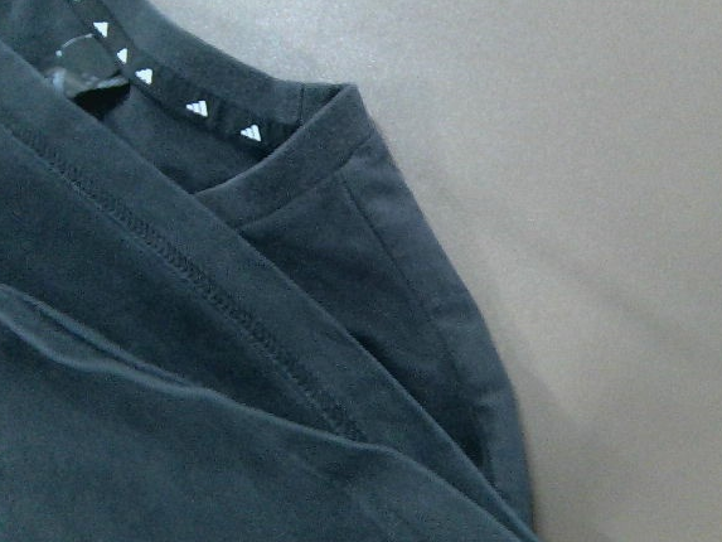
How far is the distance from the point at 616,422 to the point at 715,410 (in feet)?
0.085

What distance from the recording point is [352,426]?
166 millimetres

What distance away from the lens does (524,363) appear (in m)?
0.167

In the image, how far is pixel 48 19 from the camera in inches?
8.23

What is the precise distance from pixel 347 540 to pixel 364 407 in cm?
3.6

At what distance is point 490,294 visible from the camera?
17.1cm

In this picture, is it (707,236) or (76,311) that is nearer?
(707,236)

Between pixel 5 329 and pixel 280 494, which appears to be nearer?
pixel 280 494

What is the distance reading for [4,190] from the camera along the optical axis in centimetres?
19.8

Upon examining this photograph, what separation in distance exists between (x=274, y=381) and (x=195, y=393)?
0.023 metres

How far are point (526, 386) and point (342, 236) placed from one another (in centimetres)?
6.9

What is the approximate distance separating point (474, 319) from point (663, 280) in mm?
54

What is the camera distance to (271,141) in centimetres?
18.5

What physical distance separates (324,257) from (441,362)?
0.154 feet

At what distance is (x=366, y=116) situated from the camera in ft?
0.588

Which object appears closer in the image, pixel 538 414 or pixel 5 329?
pixel 538 414

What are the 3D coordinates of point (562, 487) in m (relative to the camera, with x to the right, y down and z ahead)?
(0.056, 0.060, 0.161)

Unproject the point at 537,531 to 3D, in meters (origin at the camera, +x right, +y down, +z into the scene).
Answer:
(0.049, 0.072, 0.161)

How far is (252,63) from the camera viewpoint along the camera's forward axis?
0.196 meters

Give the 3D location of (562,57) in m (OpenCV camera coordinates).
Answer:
(0.062, -0.066, 0.176)

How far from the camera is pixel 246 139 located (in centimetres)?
18.7
